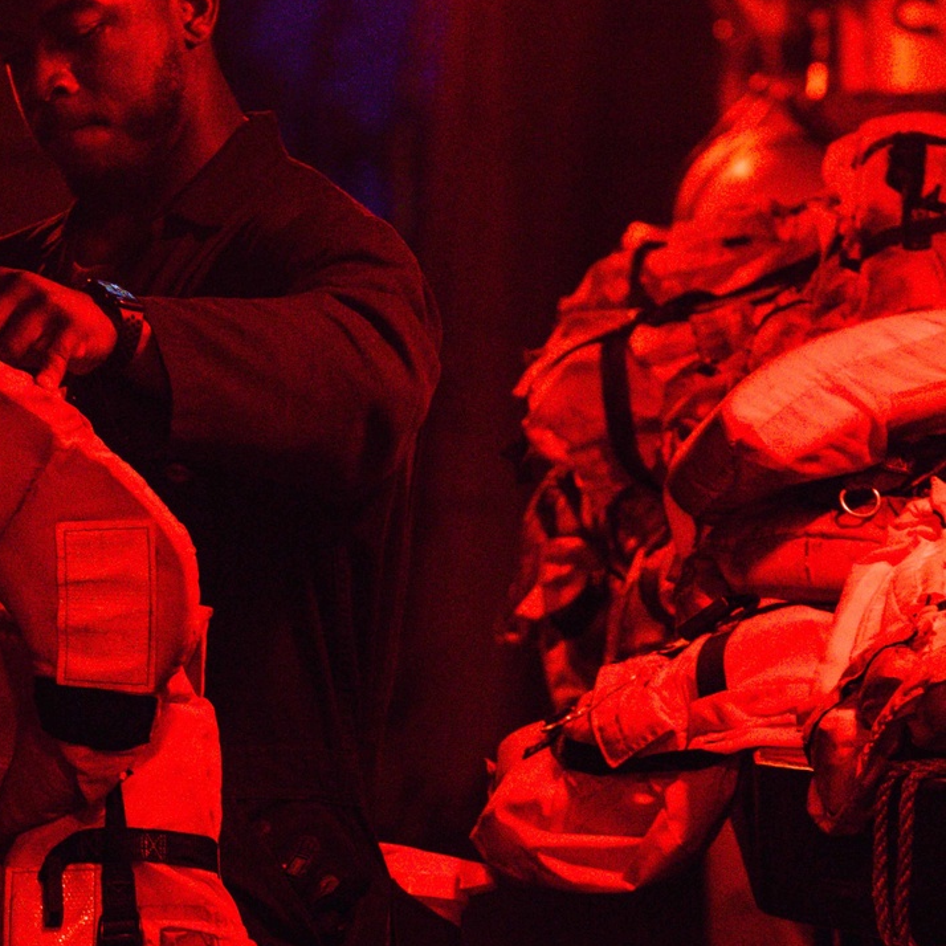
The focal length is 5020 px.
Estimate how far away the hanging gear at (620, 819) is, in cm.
530.5
